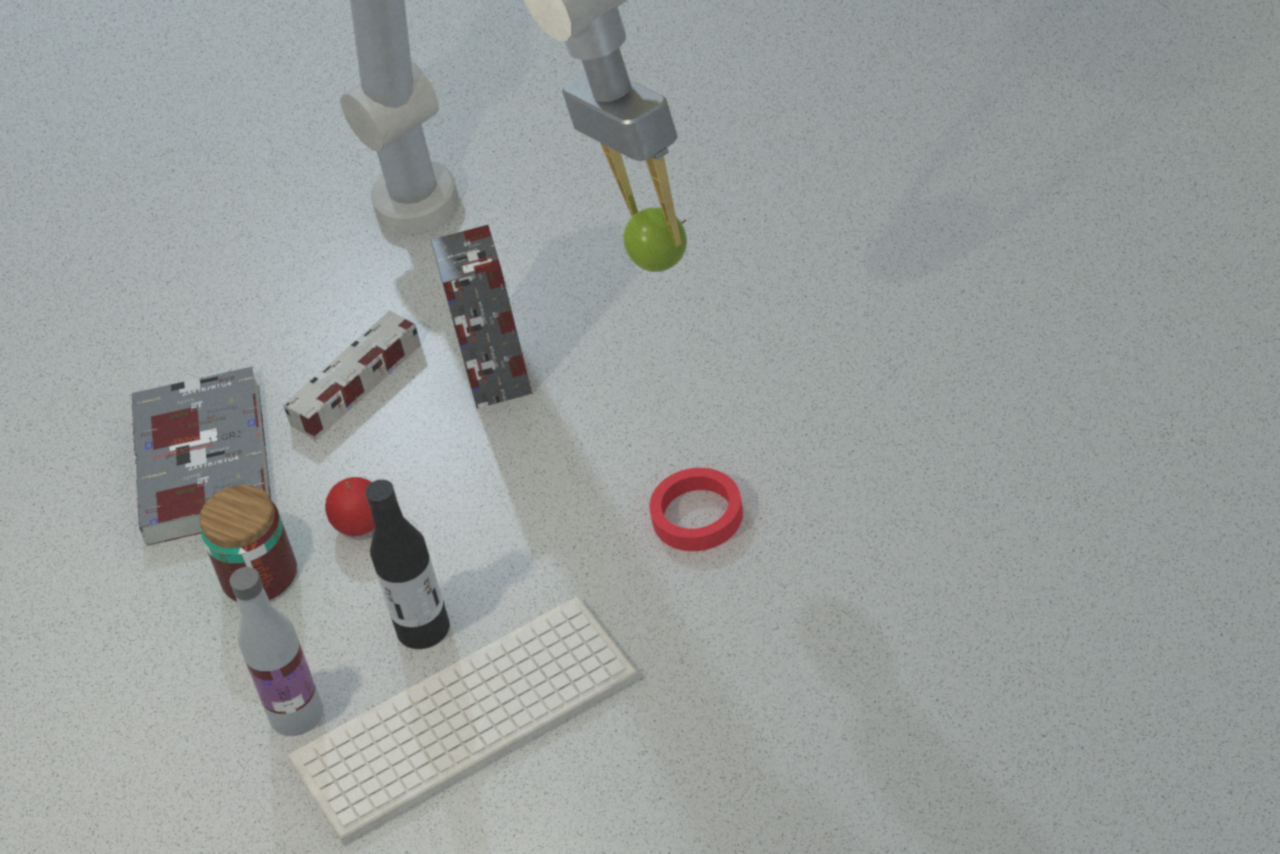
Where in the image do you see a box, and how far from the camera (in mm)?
(352, 375), 3283 mm

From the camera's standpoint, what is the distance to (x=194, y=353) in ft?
11.16

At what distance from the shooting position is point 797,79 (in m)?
3.59

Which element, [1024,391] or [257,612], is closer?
[257,612]

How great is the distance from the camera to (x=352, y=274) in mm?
3456

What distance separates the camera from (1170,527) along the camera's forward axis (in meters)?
3.01

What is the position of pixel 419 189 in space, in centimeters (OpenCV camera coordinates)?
(-27.3, -29.5, 346.4)

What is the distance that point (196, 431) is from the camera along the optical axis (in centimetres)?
326.4

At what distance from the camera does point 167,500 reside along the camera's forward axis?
3.20 m

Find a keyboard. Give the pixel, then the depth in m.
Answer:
(461, 718), 2.947 m

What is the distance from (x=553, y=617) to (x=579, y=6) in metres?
0.67

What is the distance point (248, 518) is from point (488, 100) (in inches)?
32.44

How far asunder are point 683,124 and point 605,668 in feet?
2.88

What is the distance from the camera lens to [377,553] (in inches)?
115.70

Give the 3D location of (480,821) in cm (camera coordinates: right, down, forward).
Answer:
(-16.4, 40.6, 287.6)

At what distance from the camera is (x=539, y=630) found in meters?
3.01

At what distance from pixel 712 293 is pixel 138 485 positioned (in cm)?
71.4

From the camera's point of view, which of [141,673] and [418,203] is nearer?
[141,673]
